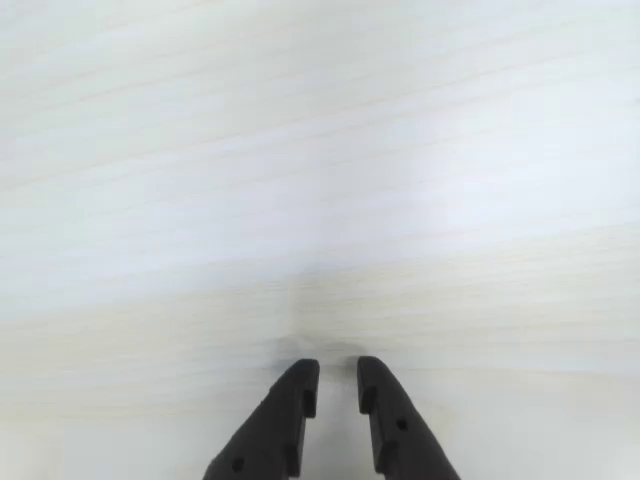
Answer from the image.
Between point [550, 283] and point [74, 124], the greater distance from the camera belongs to point [74, 124].
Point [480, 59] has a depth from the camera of one hundred sixteen millimetres.
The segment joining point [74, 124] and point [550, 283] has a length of one hundred eighty-seven millimetres.
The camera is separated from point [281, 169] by one hundred twenty-eight millimetres.
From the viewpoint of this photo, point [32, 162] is one hundred forty-six millimetres away.
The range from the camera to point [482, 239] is one hundred sixteen millimetres.
